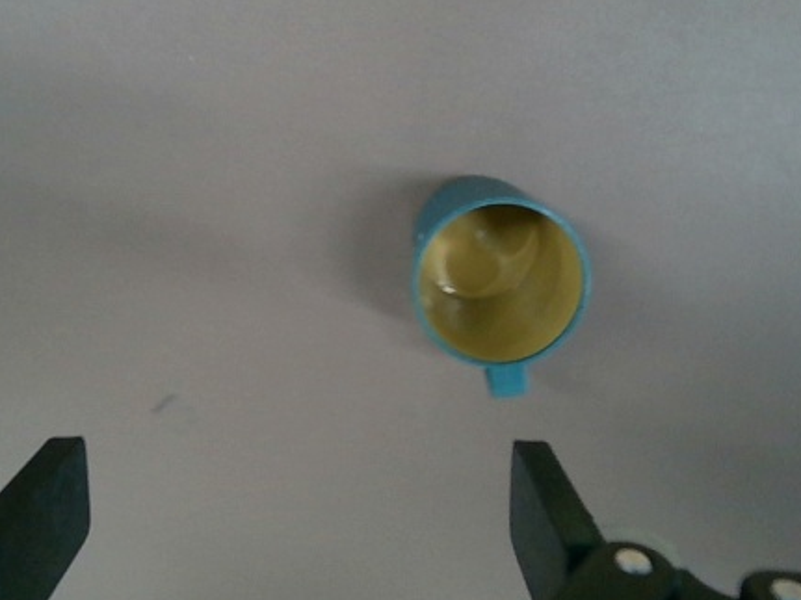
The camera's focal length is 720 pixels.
Pointing the fingers straight at the cup at pixel 500,264 calls for a shift of 10.2 centimeters right and 0.6 centimeters up.
The Euclidean distance from the gripper fingertips to the small handle at pixel 506,378 is 21.0 centimeters.
The fingertips would come level with the cup at pixel 500,264 after a forward move of 26.2 centimeters.
